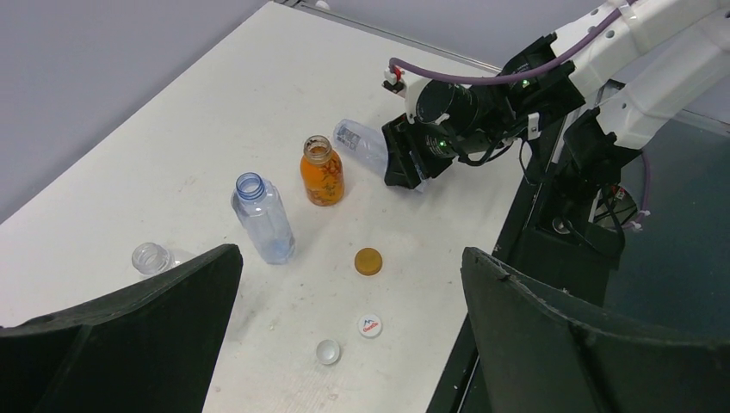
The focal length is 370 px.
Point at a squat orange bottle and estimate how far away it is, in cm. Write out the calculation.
Pixel: (320, 165)
Endpoints: (302, 175), (341, 165)
Apparent size = sqrt((341 - 302)^2 + (175 - 165)^2) = 40 px
Real size ≈ 5.8 cm
Depth = focal length * real size / apparent size = 370 * 5.8 / 40 = 53.6 cm
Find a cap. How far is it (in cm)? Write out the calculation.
Pixel: (368, 260)
Endpoints: (368, 248), (368, 275)
Apparent size = 275 - 248 = 27 px
Real size ≈ 4.1 cm
Depth = focal length * real size / apparent size = 370 * 4.1 / 27 = 56.2 cm
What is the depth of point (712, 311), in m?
0.51
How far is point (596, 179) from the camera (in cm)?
51.7
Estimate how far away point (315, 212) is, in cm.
59.7
